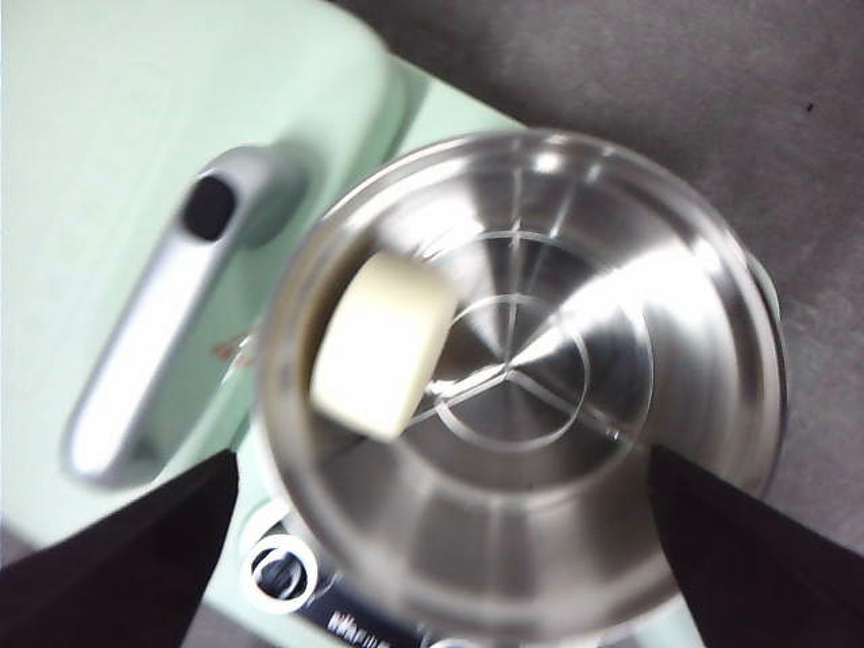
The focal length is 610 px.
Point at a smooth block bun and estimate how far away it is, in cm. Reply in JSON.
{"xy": [381, 346], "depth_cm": 19.0}
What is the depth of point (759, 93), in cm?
29.7
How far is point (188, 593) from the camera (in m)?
0.104
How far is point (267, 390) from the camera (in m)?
0.178
